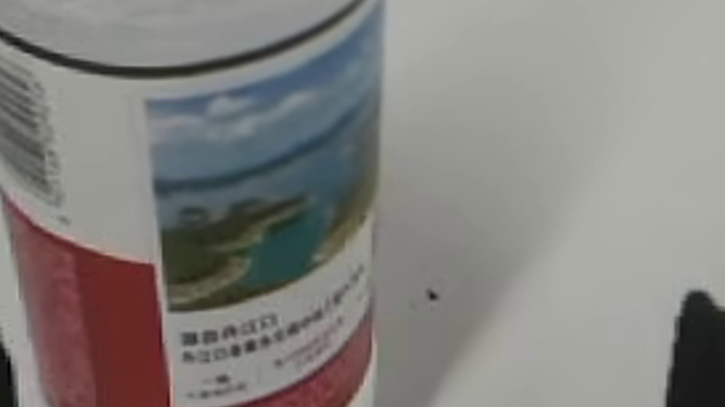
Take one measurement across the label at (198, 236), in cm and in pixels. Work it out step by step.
Real size ~ 5.4 cm
Opposite edges: (15, 244), (373, 230)
Apparent size = sqrt((373 - 15)**2 + (244 - 230)**2) = 358 px
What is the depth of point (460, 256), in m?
0.304
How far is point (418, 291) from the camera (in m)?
0.295
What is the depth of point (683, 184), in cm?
32.8
